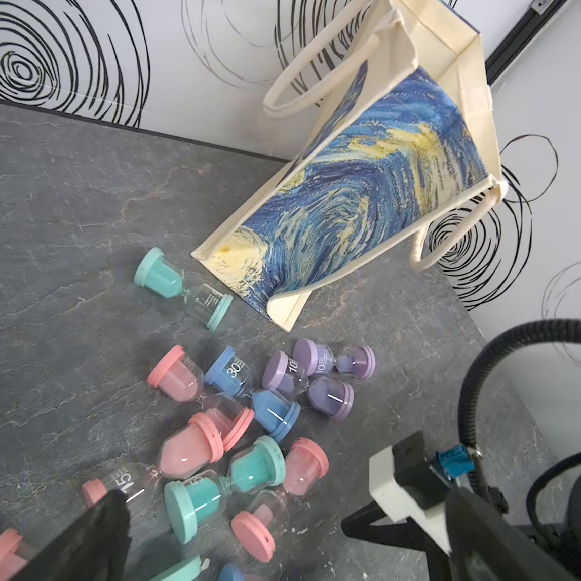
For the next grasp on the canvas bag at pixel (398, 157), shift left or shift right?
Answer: right
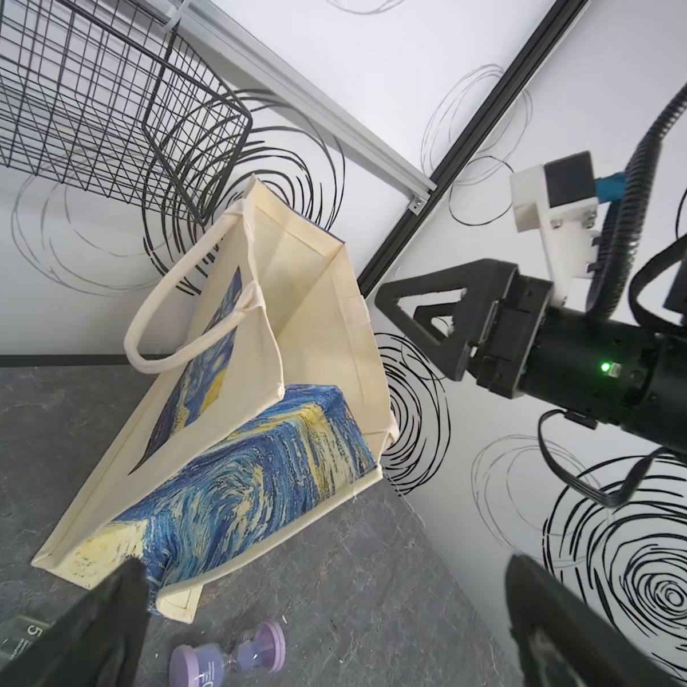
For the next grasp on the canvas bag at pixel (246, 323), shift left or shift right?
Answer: left
